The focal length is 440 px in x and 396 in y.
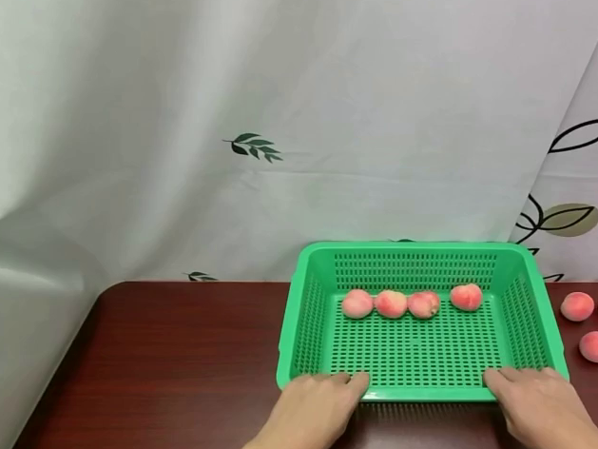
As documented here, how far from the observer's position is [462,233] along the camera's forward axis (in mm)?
620

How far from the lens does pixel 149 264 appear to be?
29.54 inches

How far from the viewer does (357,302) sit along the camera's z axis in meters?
0.652

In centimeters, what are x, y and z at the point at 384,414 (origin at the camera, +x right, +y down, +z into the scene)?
(11.1, 28.2, 55.3)

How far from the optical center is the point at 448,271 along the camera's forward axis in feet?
2.143

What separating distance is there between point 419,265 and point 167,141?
38.6 cm

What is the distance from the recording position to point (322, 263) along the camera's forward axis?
669 mm

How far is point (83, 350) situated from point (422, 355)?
49.2 cm

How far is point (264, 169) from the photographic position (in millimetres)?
586

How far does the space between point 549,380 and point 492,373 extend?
63 mm

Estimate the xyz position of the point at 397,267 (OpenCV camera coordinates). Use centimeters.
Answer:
(15.1, 7.2, 66.3)

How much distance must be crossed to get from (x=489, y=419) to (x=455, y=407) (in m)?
0.048

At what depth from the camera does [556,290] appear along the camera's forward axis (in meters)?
0.644

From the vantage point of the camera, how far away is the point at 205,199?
2.081 ft

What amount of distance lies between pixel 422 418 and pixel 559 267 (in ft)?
1.138

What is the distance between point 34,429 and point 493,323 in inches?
25.12

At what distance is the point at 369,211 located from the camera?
0.619 metres

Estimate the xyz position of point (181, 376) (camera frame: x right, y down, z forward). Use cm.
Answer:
(-16.3, 23.9, 64.5)
